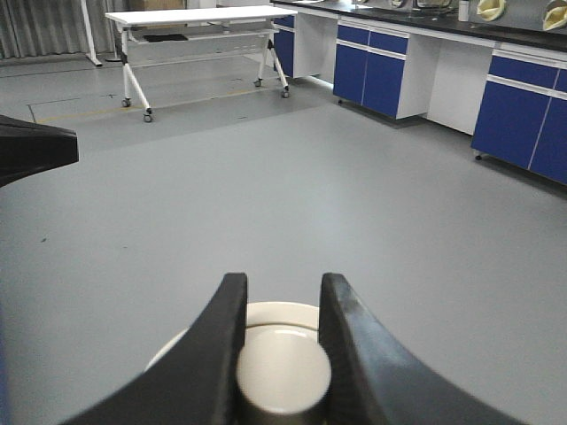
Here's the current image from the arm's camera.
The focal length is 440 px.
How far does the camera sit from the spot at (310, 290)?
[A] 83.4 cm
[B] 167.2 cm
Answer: [B] 167.2 cm
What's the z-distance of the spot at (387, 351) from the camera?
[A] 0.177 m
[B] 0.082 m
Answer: [B] 0.082 m
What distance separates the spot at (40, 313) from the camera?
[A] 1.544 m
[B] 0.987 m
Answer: [A] 1.544 m
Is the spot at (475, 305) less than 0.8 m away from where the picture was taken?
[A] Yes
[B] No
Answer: [B] No
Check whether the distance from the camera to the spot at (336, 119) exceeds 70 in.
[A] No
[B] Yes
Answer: [B] Yes
